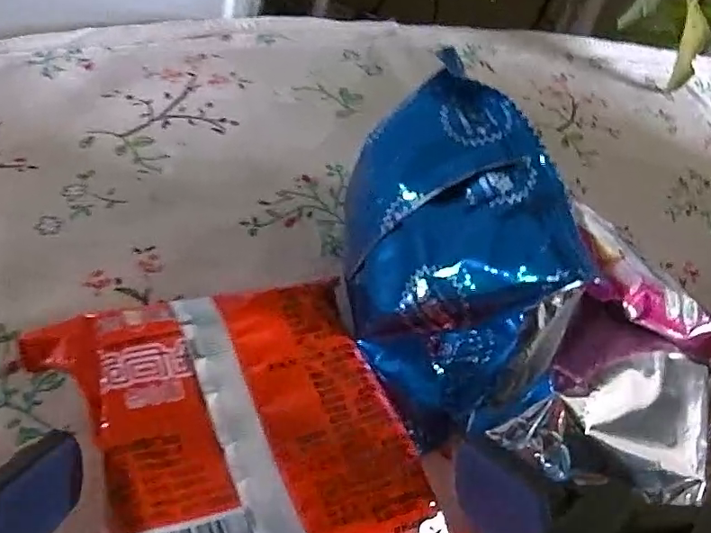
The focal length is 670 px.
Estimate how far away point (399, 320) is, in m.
0.164
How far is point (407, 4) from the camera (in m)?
0.728
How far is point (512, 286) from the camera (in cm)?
14.8
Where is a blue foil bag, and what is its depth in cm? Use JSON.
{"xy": [465, 257], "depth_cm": 15.2}
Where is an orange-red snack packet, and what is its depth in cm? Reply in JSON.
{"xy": [270, 493], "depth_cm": 14.5}
